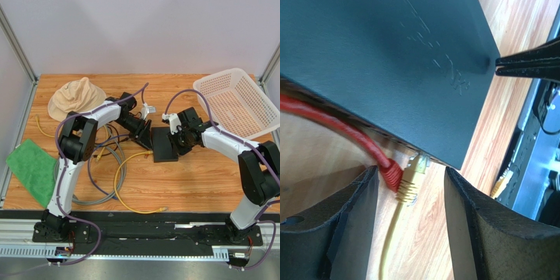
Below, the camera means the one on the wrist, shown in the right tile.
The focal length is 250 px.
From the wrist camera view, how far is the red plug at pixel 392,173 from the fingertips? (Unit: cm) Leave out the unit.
1.6

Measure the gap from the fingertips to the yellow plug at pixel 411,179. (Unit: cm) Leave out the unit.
1.6

